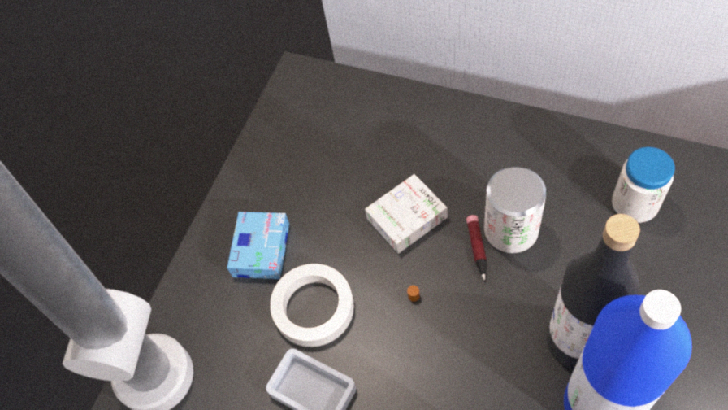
depth offset the box at pixel (258, 245) relative to the bottle at pixel (592, 288) - 27.5 cm
depth offset the spot at (319, 61) relative to the spot at (138, 359) - 36.1 cm
depth offset the spot at (36, 10) relative to the cap at pixel (413, 293) - 137.3 cm
the spot at (340, 41) camera depth - 144.9 cm
far object the spot at (584, 325) vs the spot at (257, 220) - the spot at (257, 220)
